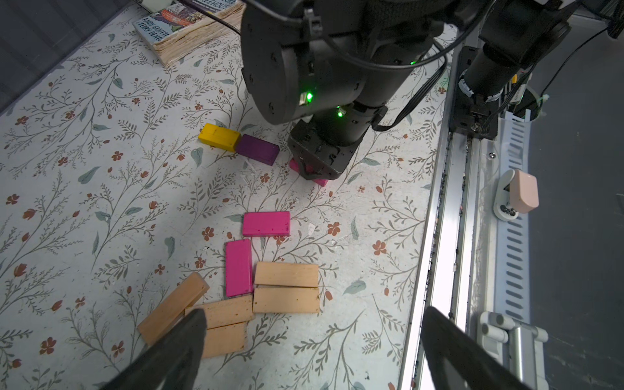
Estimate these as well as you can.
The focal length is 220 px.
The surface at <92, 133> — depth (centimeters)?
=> 35.5cm.
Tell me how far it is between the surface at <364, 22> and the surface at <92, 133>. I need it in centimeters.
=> 45.5cm.
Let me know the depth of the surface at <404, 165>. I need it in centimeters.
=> 33.1cm.
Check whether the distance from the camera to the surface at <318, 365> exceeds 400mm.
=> Nope.
